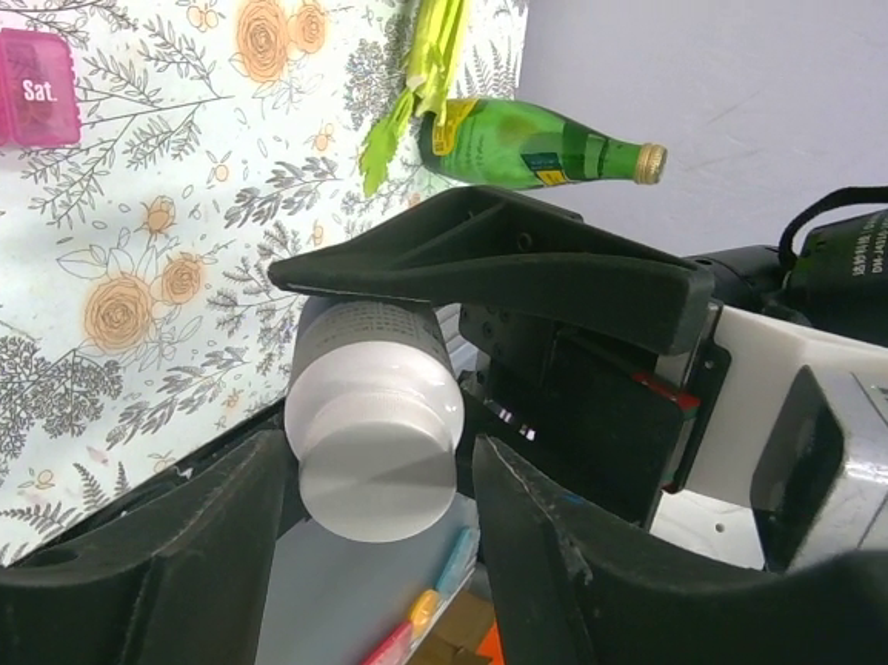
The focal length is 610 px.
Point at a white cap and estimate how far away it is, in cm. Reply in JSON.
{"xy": [376, 454], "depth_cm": 14.4}
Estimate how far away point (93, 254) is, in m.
0.289
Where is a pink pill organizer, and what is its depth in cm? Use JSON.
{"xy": [23, 106], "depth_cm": 22.4}
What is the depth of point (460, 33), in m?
0.451
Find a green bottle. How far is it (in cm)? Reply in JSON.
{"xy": [510, 145], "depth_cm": 46.1}
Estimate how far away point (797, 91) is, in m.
0.534
